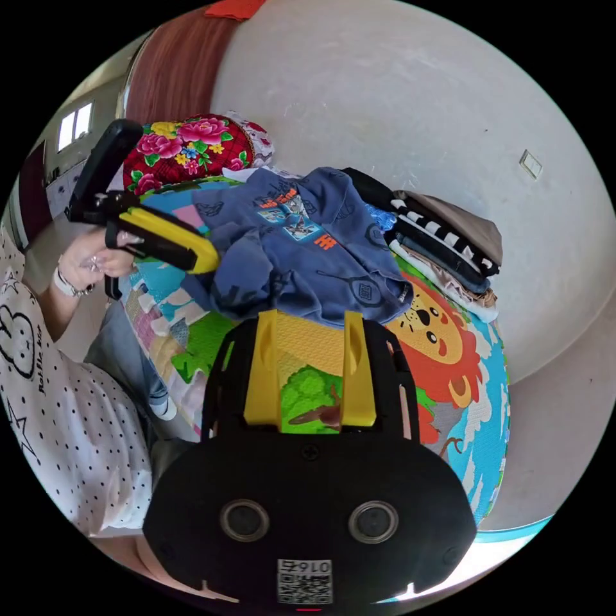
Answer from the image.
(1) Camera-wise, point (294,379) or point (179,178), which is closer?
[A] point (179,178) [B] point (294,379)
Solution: [B]
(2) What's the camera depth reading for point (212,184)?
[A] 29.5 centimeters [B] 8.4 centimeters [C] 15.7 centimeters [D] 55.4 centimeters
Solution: [D]
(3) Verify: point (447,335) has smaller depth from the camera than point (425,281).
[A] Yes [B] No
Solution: [A]
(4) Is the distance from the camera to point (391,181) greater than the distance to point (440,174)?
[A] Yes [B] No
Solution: [A]
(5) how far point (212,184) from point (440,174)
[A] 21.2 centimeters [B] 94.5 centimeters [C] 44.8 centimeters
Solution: [B]
